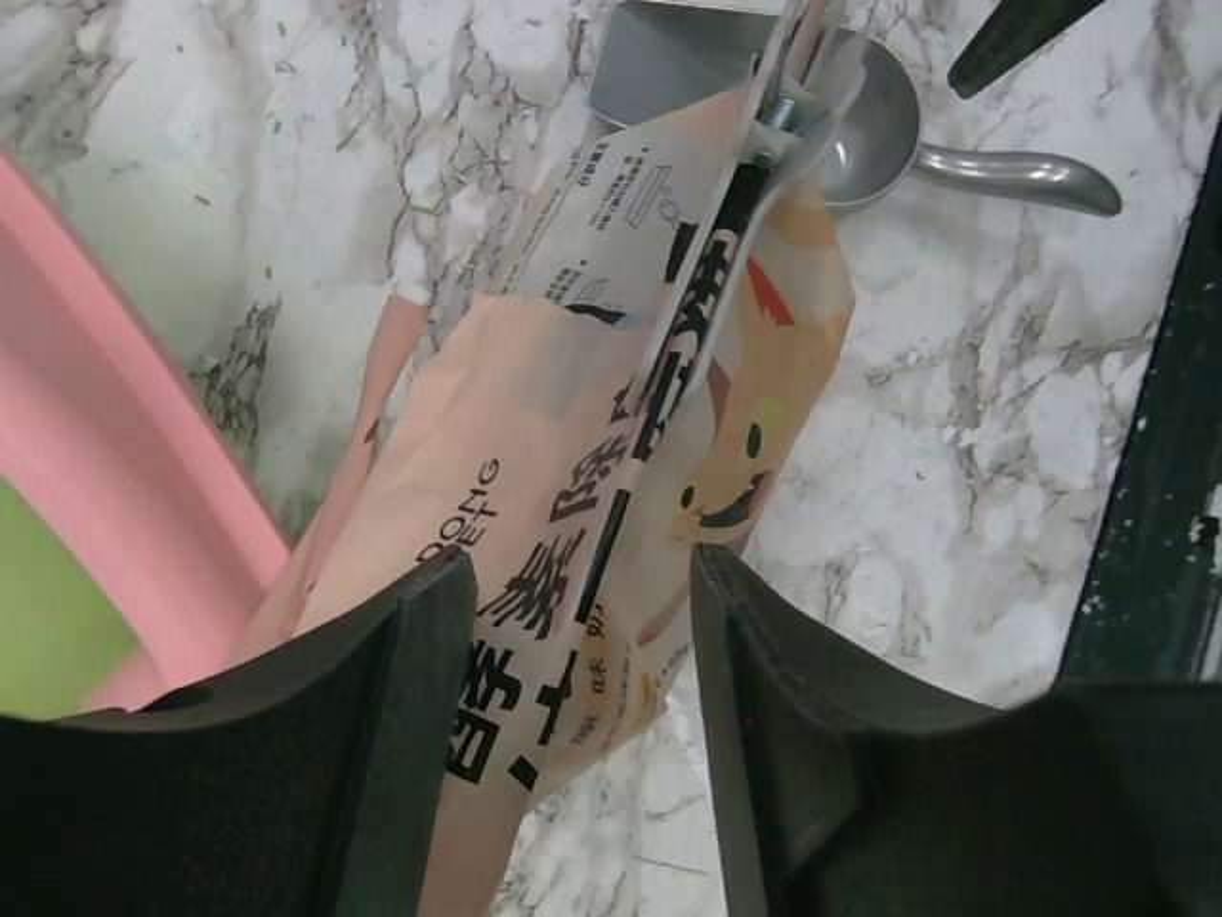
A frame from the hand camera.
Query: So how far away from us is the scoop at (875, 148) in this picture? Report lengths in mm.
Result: 326 mm
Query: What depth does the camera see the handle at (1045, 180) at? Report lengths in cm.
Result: 30.6 cm
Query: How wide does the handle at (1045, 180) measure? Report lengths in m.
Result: 0.018 m
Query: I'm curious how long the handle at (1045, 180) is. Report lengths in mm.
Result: 83 mm
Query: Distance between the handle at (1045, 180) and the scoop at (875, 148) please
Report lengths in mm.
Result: 70 mm
